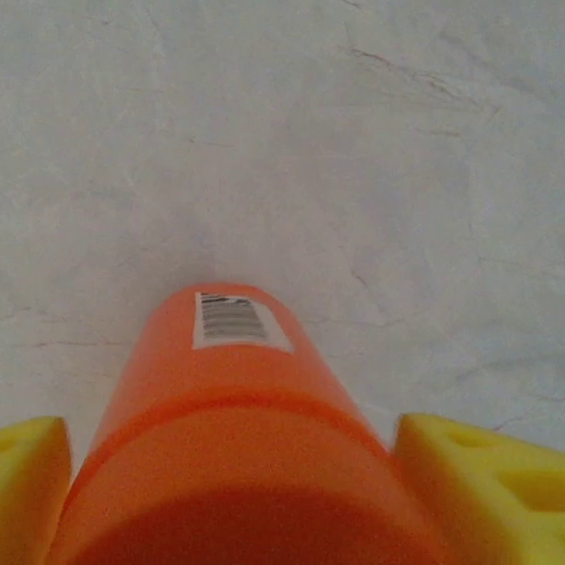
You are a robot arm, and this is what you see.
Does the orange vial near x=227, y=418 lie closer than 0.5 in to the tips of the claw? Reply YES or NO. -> NO
